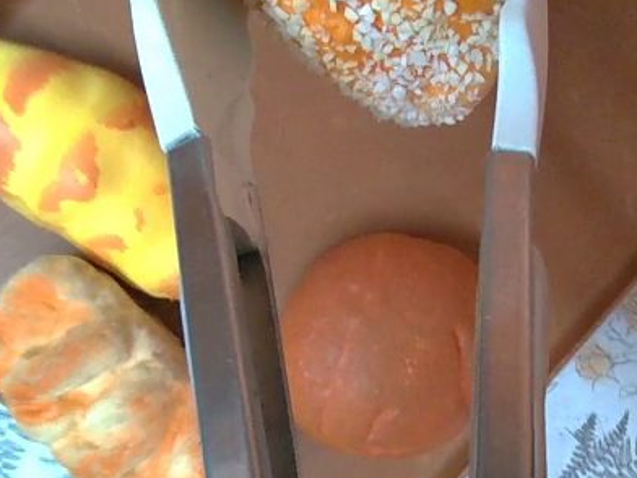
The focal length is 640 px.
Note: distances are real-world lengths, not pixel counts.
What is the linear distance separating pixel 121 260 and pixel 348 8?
154 mm

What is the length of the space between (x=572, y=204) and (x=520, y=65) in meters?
0.224

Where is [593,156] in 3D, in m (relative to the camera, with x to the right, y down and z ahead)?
(0.128, -0.038, 0.289)

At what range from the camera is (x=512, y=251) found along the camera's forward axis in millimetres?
76

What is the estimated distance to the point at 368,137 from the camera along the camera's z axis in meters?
0.274

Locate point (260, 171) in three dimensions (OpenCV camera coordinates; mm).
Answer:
(-23, -27, 267)

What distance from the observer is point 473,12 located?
0.351 feet

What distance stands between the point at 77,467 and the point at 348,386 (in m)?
0.099

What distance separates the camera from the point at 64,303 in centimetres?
21.9

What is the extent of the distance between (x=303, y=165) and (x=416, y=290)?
76 mm

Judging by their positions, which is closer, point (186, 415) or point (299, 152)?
point (186, 415)

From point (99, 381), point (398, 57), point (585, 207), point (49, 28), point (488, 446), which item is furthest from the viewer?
point (585, 207)

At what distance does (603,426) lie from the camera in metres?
0.296

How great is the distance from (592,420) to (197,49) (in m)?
0.275

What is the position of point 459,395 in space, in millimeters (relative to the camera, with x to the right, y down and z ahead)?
(54, 60, 235)

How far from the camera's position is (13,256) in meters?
0.256

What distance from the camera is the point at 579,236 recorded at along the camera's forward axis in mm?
289

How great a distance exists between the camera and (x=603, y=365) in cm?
29.5

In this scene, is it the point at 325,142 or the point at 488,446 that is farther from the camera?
the point at 325,142

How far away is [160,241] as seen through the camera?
0.762 ft

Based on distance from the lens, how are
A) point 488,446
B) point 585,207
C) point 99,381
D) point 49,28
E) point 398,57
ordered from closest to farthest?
1. point 488,446
2. point 398,57
3. point 99,381
4. point 49,28
5. point 585,207

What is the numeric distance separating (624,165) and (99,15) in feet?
0.771

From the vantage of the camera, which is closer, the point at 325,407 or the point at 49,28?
the point at 325,407
